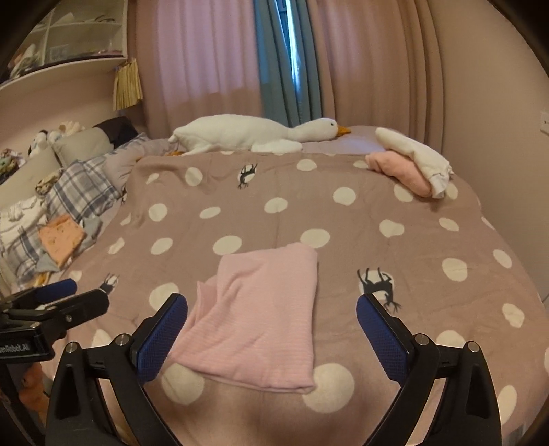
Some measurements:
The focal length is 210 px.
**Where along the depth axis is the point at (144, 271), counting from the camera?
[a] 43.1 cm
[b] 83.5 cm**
a

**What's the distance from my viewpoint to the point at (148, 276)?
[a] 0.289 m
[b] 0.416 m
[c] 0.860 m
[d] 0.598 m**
b

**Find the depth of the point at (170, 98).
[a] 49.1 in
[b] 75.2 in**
a

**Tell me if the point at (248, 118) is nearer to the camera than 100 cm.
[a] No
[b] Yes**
b

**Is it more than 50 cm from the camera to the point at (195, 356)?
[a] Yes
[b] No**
b

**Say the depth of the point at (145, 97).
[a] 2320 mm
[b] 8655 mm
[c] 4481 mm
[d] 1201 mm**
d

